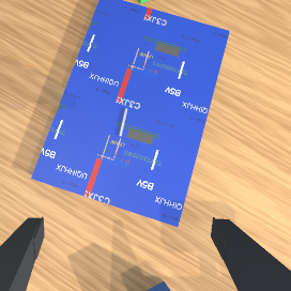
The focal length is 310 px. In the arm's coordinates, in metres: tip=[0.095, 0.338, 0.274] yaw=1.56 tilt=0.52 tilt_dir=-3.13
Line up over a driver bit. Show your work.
Driver bit: at (123, 122)
Spot straight below the gripper: (119, 216)
Offset right in the picture ≈ 0.004 m
Offset up in the picture ≈ 0.102 m
Picture right, in the arm's axes = (cos(yaw), sin(yaw)) = (cos(1.56), sin(1.56)) = (0.011, 1.000)
Picture up, in the arm's axes = (-sin(yaw), cos(yaw)) = (-1.000, 0.011)
Move = offset right · picture right + offset up · picture up = 0.004 · (0.011, 1.000) + 0.102 · (-1.000, 0.011) = (-0.102, 0.005) m
Goal = tip + move = (0.095, 0.338) + (-0.102, 0.005) = (-0.007, 0.343) m
Length of the move = √((-0.102)² + 0.005²) = 0.102 m
Lined up already (within 0.02 m)? 0.102 ≥ 0.02, so no
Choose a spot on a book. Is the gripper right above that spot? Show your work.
Book: at (156, 98)
Spot straight below the gripper: (119, 216)
Offset right in the picture ≈ 0.043 m
Offset up in the picture ≈ 0.131 m
Picture right, in the arm's axes = (cos(yaw), sin(yaw)) = (cos(1.56), sin(1.56)) = (0.011, 1.000)
Picture up, in the arm's axes = (-sin(yaw), cos(yaw)) = (-1.000, 0.011)
Move = offset right · picture right + offset up · picture up = 0.043 · (0.011, 1.000) + 0.131 · (-1.000, 0.011) = (-0.131, 0.044) m
Goal = tip + move = (0.095, 0.338) + (-0.131, 0.044) = (-0.036, 0.382) m
Length of the move = √((-0.131)² + 0.044²) = 0.138 m
Lined up (within 0.02 m)? 0.138 ≥ 0.02, so no
